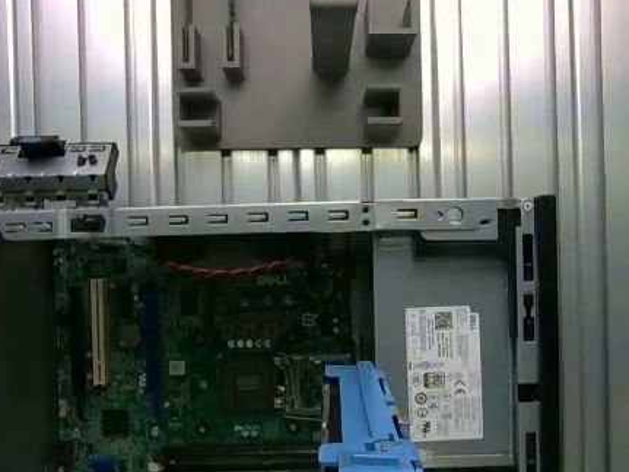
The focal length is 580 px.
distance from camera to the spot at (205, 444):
466mm
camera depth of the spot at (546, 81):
496mm
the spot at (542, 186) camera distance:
491mm
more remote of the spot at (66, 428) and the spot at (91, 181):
the spot at (66, 428)
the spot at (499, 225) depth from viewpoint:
321mm
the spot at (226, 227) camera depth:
318mm
